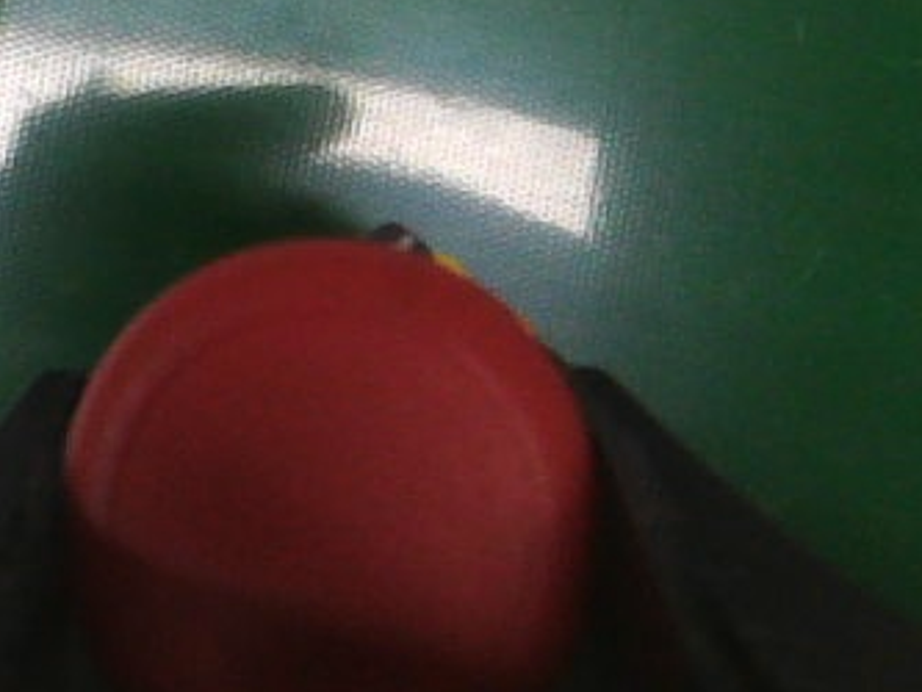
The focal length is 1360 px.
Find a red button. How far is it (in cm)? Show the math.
Position in the image: (328, 452)
Opposite edges: (76, 524), (588, 524)
Size in pixels = 588 − 76 = 512 px
Physical size ≈ 3.4 cm
Depth = focal length × physical size ÷ size in pixels = 1360 × 3.4 ÷ 512 = 9.0 cm
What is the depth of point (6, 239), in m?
0.166
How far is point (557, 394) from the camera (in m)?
0.101
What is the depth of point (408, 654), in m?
0.093
